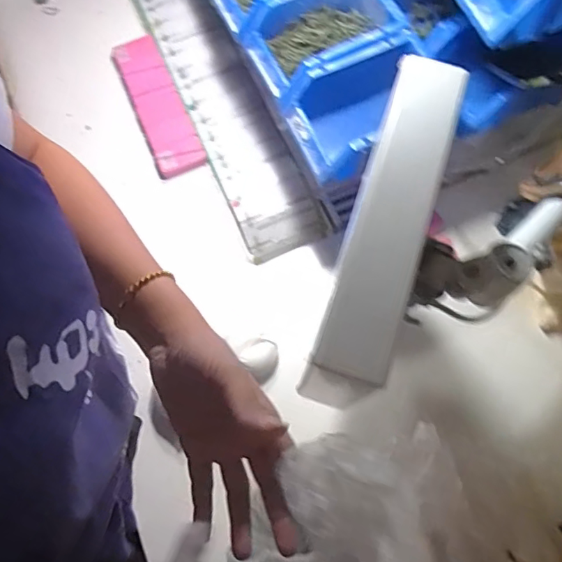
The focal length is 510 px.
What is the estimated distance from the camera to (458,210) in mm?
755

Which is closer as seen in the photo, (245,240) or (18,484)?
(18,484)

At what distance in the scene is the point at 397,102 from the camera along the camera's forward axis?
439mm

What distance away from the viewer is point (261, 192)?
29.32 inches

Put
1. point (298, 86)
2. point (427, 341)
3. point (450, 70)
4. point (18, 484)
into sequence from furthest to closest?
point (427, 341) → point (298, 86) → point (450, 70) → point (18, 484)

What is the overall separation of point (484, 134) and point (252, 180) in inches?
12.75

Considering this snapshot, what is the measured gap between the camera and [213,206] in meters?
0.749

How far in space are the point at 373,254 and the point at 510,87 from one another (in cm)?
24.5

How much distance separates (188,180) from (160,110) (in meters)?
0.130

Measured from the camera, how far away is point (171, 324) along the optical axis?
0.359 meters

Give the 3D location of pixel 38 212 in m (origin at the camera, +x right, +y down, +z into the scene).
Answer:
(-0.147, -0.042, 0.307)

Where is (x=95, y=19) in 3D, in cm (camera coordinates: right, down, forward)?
(-32.3, -45.5, 88.1)

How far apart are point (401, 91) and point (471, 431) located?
408mm

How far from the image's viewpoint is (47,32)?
35.39 inches

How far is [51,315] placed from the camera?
30.4 cm

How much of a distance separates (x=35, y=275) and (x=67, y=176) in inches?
5.77

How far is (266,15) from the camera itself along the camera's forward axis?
0.659m

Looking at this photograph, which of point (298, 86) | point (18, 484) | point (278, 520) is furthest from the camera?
point (298, 86)

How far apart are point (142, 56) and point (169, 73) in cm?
4.9

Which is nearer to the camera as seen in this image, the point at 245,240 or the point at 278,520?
the point at 278,520

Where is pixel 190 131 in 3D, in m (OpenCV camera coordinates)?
(-0.140, -0.230, 0.780)

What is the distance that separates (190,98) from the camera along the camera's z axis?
2.664 ft

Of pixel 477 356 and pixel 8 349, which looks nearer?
pixel 8 349
